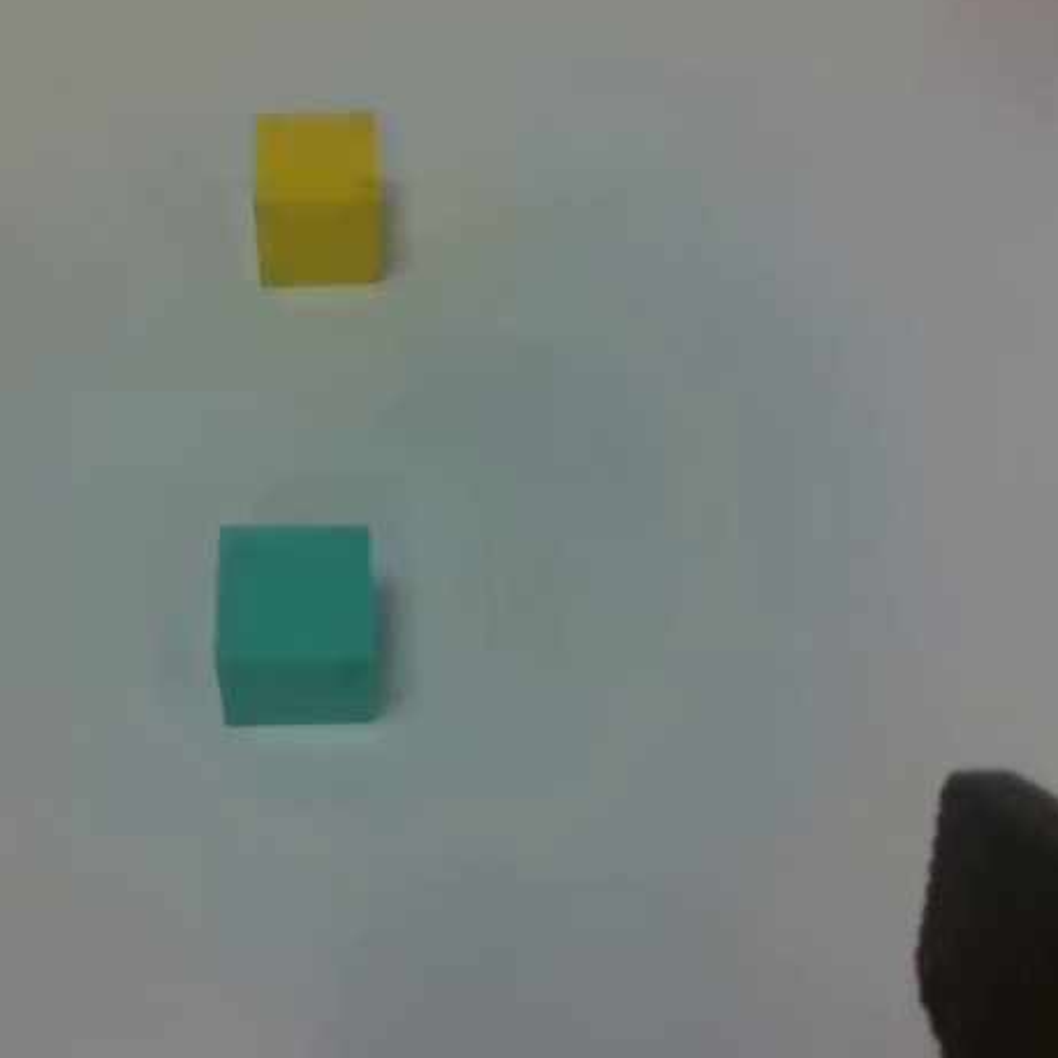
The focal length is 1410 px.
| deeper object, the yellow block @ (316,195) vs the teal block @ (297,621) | The yellow block. |
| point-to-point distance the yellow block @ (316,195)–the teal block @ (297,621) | 6.1in. |
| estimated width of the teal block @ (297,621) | 1.6in. |
